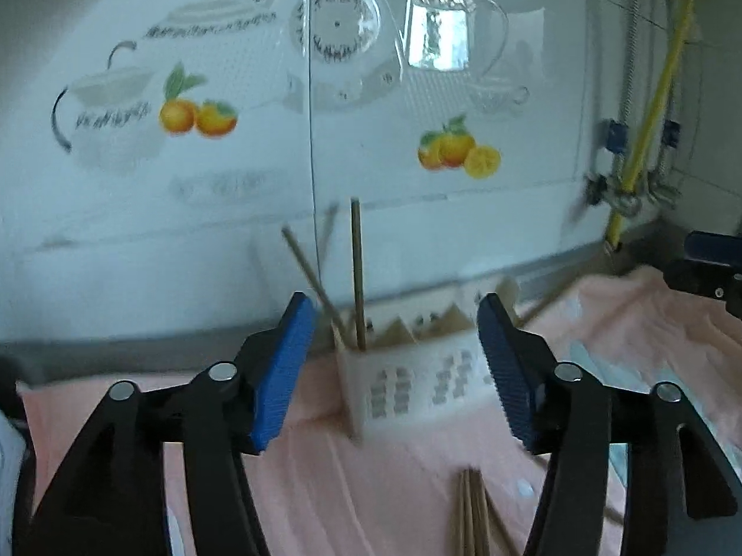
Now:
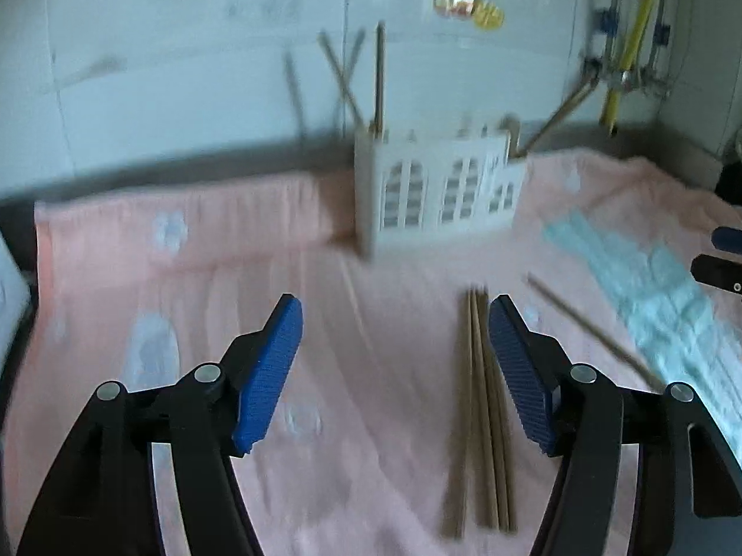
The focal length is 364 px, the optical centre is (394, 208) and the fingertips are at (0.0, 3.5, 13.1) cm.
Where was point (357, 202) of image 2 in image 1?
[342, 388]
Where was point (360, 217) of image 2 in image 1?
[346, 403]
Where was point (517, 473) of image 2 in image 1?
out of view
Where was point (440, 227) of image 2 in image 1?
[432, 409]
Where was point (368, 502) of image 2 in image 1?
out of view
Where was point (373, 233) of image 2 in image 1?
[361, 422]
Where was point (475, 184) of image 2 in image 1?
[468, 369]
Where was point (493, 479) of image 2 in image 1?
out of view
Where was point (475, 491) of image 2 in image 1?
out of view
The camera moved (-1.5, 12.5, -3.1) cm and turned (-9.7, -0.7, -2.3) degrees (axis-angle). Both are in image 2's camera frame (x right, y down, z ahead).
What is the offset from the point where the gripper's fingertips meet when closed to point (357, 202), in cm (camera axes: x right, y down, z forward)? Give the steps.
Same point in image 1: (342, 388)
Lens distortion: too large to triangulate
Estimated depth ≈ 38.1 cm
Right of the camera = (x - centre x) × depth / focal length = (357 - 394) × 38.1 / 364 = -3.9 cm
Down from the camera = (y - centre y) × depth / focal length = (202 - 208) × 38.1 / 364 = -0.6 cm
From the fingertips = (right, down, depth) - fingertips = (-3.9, -0.6, 38.1) - (0.0, 3.5, 13.1) = (-3.9, -4.1, 25.0) cm
Would the fingertips close on that exact spot? no
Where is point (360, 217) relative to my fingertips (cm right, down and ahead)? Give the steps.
Same point in image 1: (346, 403)
Lens distortion: too large to triangulate
Estimated depth ≈ 38.0 cm
Right of the camera = (x - centre x) × depth / focal length = (360 - 394) × 38.0 / 364 = -3.5 cm
Down from the camera = (y - centre y) × depth / focal length = (217 - 208) × 38.0 / 364 = 0.9 cm
From the fingertips = (right, down, depth) - fingertips = (-3.5, 0.9, 38.0) - (0.0, 3.5, 13.1) = (-3.5, -2.6, 24.9) cm
Would the fingertips close on that exact spot? no
